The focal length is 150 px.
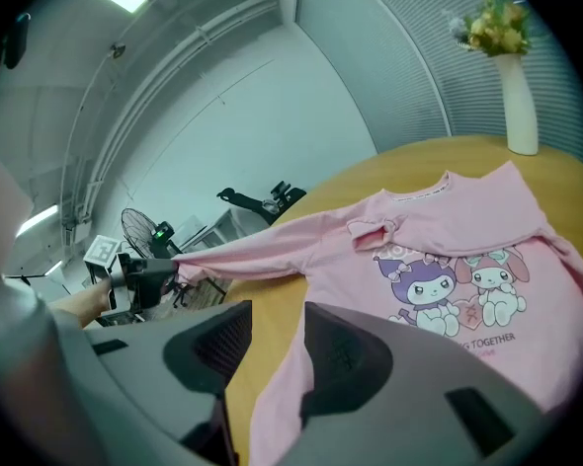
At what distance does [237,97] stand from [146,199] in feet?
7.604

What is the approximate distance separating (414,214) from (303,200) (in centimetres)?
41.7

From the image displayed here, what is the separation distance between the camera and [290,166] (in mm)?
1906

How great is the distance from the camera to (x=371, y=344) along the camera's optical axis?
0.174ft

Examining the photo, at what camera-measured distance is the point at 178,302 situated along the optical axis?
2.265 m

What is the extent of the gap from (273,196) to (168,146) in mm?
1837

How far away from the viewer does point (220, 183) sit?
6.461 feet

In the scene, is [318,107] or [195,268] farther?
[318,107]

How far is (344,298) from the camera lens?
0.184 m

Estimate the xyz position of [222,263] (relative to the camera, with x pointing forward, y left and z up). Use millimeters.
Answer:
(283, 140, -63)

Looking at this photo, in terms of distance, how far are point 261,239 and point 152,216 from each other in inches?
122.16

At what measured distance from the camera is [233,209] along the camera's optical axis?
222.9 centimetres

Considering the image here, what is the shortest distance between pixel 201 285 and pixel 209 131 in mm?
2522

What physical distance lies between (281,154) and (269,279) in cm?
189.9

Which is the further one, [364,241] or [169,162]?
[169,162]

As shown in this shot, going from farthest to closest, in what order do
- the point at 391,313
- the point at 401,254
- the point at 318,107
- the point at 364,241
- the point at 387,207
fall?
the point at 318,107, the point at 387,207, the point at 364,241, the point at 401,254, the point at 391,313

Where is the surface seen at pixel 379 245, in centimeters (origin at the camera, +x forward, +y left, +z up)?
(21.5, -13.7, -2.0)

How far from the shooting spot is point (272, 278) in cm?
31.2

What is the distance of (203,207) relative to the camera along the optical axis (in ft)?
6.912

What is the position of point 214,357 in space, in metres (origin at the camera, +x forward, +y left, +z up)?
(0.061, 0.040, -0.069)

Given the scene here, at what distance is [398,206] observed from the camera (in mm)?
260

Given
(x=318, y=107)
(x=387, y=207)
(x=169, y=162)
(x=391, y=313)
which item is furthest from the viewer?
(x=169, y=162)

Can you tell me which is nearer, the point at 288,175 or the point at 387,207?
the point at 387,207
